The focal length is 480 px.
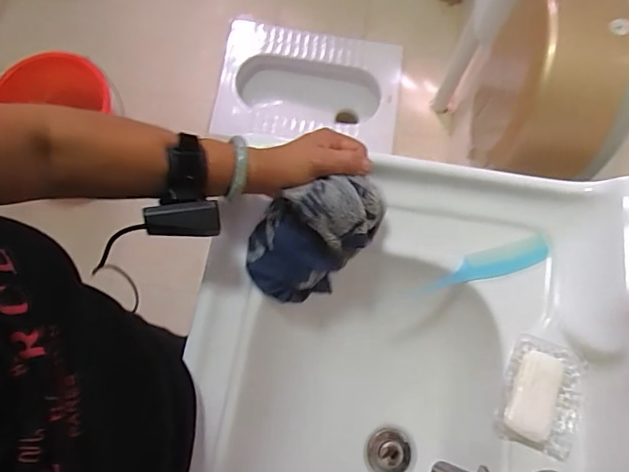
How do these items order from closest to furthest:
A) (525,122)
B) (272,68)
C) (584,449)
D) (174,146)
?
(174,146) < (584,449) < (525,122) < (272,68)

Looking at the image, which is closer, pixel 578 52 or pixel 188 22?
pixel 578 52

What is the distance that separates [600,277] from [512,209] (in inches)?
4.87

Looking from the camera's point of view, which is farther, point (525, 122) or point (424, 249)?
point (525, 122)

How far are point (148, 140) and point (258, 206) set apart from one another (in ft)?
0.606

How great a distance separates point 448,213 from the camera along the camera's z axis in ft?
1.940

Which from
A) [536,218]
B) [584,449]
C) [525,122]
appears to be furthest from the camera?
[525,122]

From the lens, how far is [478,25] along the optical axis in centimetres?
106.0

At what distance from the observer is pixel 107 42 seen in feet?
5.652

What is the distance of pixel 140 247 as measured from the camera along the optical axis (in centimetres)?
127.3

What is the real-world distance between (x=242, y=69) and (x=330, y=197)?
128.9cm

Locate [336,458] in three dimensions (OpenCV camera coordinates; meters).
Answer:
(0.031, 0.311, 0.667)

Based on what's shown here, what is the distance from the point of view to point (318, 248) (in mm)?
542

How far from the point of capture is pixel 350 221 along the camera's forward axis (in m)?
0.488

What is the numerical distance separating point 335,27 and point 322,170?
1633 millimetres

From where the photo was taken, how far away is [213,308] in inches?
21.06

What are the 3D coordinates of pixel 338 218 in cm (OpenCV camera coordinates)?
(2.4, -1.8, 48.9)

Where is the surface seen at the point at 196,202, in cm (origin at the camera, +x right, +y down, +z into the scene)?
(-11.5, -3.2, 46.2)

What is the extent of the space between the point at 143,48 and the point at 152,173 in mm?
1473

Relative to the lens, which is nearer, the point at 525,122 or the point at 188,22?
the point at 525,122

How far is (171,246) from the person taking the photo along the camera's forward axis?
128.8 cm

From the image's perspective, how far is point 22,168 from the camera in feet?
1.315

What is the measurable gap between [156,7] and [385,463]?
1672 millimetres
